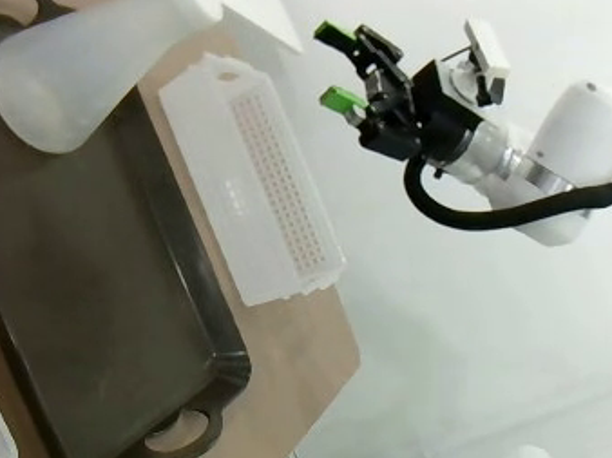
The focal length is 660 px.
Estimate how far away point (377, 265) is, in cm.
174.1
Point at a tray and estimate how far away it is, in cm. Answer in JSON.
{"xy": [96, 283], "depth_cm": 49.8}
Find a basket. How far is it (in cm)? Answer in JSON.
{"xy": [221, 105], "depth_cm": 67.1}
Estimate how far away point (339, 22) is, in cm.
155.9
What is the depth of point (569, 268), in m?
1.59
